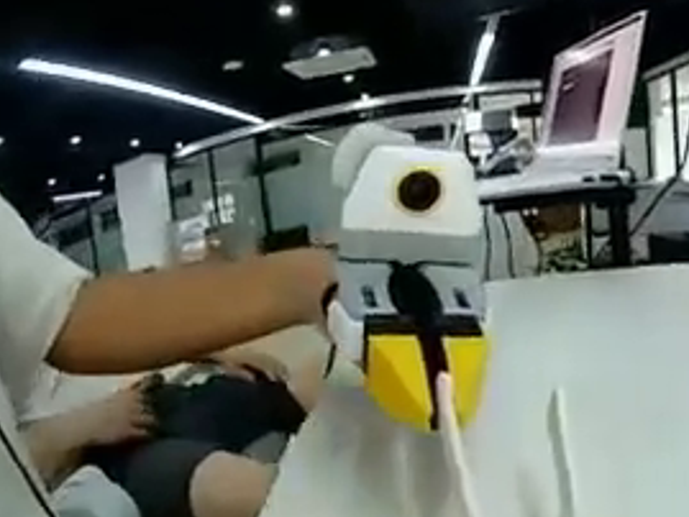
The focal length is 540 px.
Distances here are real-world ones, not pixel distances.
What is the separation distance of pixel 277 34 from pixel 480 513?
5.139 metres

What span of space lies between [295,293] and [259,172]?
600.3 centimetres

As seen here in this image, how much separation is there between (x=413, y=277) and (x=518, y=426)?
4.07 inches

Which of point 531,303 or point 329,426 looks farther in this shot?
point 531,303

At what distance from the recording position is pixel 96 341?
0.430 meters

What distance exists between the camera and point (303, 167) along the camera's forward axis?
20.175ft

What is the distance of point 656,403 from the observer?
25.6 cm

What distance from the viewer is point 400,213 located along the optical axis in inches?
12.05

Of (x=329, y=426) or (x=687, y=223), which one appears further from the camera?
(x=687, y=223)

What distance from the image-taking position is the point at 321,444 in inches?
11.93

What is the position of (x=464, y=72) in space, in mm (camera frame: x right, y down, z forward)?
(1191, -2169, 5888)

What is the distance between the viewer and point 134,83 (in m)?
5.042

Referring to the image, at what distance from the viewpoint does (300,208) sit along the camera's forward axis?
6.209 m

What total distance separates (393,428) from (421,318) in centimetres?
8.2

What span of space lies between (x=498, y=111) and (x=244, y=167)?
291.1 centimetres

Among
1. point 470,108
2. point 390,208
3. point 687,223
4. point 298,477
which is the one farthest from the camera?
point 470,108

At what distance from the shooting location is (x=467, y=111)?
6011 mm

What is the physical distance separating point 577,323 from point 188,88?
19.222 feet

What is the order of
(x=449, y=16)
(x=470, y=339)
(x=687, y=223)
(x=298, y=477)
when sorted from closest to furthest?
(x=470, y=339) < (x=298, y=477) < (x=449, y=16) < (x=687, y=223)

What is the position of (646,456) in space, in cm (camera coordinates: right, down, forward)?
(13.7, 8.9, 20.5)

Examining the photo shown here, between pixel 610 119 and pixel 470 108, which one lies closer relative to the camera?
pixel 610 119

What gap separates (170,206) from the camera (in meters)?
6.398

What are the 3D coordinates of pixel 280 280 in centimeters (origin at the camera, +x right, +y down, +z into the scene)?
(-4.9, 1.5, 41.7)
